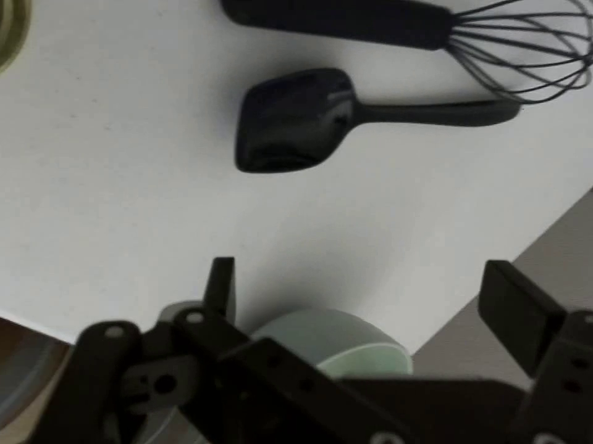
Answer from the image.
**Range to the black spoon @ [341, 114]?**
About 24.0 centimeters from the camera.

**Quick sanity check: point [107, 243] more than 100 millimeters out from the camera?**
Yes.

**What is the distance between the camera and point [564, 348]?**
Point [564, 348] sits about 9.9 centimeters away.

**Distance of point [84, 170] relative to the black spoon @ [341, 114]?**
~13.1 centimeters

